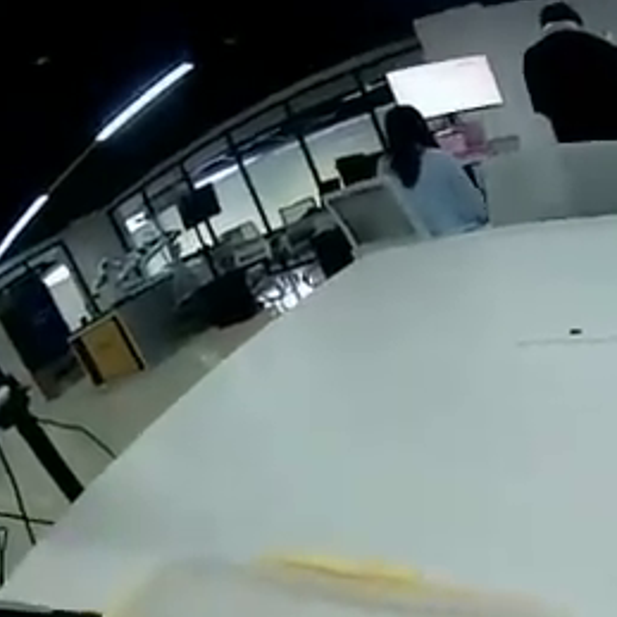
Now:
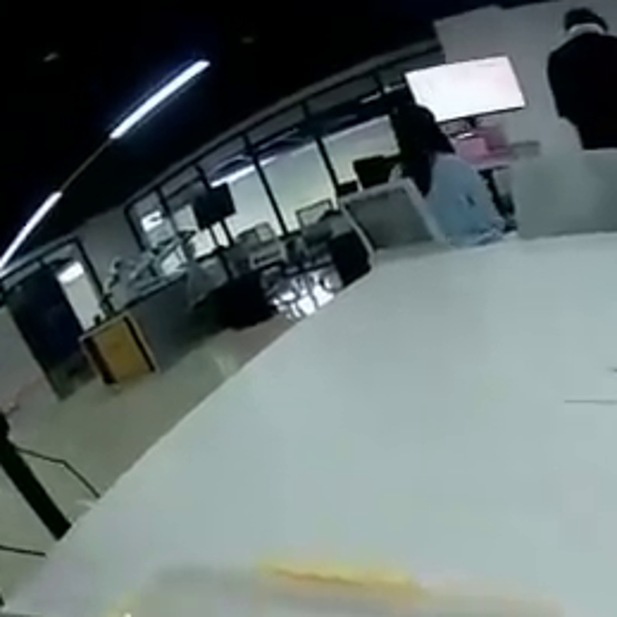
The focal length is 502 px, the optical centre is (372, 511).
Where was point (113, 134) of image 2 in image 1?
[99, 136]
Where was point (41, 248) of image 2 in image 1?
[27, 252]
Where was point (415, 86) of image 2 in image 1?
[396, 85]
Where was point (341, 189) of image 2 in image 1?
[324, 187]
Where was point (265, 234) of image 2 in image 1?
[249, 233]
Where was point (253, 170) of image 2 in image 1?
[237, 169]
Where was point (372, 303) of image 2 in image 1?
[356, 292]
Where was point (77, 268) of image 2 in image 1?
[62, 270]
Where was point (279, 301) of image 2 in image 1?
[265, 298]
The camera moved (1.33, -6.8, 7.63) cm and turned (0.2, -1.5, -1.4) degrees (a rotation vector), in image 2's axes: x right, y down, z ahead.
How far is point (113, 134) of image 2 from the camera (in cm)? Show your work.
Same point in image 1: (99, 136)
Lens distortion: too large to triangulate
Depth ≈ 339.3 cm
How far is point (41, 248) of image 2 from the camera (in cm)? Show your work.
Same point in image 1: (27, 252)
Lens distortion: too large to triangulate
Depth ≈ 443.8 cm
